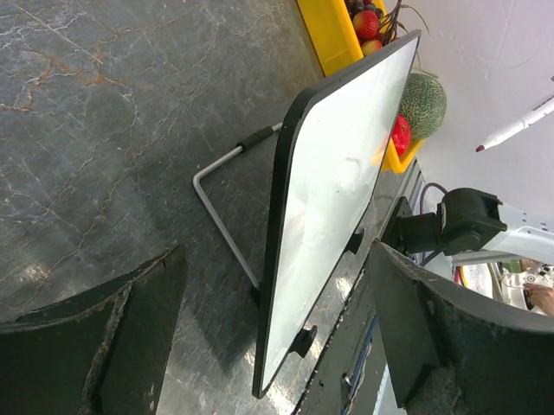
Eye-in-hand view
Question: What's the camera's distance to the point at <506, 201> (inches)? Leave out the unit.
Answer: 30.2

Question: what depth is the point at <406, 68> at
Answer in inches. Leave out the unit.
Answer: 12.4

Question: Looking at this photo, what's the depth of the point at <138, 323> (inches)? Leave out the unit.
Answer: 3.9

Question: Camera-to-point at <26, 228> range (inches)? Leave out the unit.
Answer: 6.5

